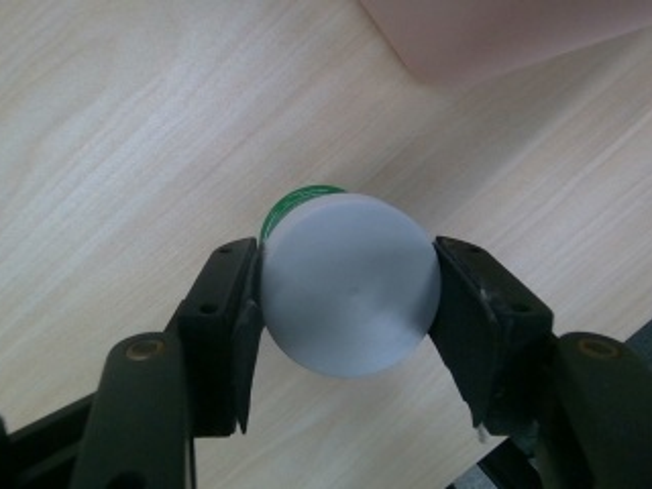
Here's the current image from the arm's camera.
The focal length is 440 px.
<question>Jaw opening for the white cap? Measure in cm. Return JSON.</question>
<answer>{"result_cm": 3.9}</answer>
<question>Distance of the white cap from the lens? Measure in cm. Return JSON.</question>
<answer>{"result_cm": 9.3}</answer>
